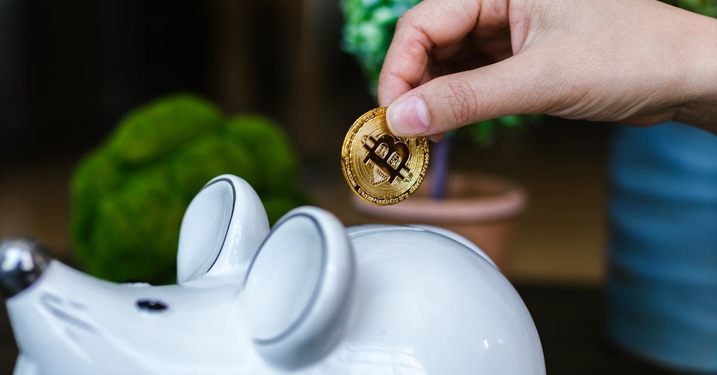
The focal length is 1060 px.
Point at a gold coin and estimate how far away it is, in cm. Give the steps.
Location: (382, 160)
Edge pixels: (354, 122), (408, 195)
Apparent span = √((408 - 354)² + (195 - 122)²) = 91 px
True span ≈ 4.1 cm
Depth = focal length · true span / apparent span = 1060 · 4.1 / 91 = 47.8 cm
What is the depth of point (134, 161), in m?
0.68
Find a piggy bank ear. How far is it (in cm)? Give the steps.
Location: (300, 287)
Edge pixels: (284, 366), (316, 208)
Apparent span = √((316 - 284)² + (366 - 208)²) = 161 px
True span ≈ 5.9 cm
Depth = focal length · true span / apparent span = 1060 · 5.9 / 161 = 38.8 cm
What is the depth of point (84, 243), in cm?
68.6
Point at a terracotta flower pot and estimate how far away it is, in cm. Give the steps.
Location: (463, 210)
Edge pixels: (352, 202), (519, 213)
Apparent span = √((519 - 352)² + (213 - 202)²) = 167 px
True span ≈ 10.7 cm
Depth = focal length · true span / apparent span = 1060 · 10.7 / 167 = 67.9 cm
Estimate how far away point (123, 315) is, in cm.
39.0
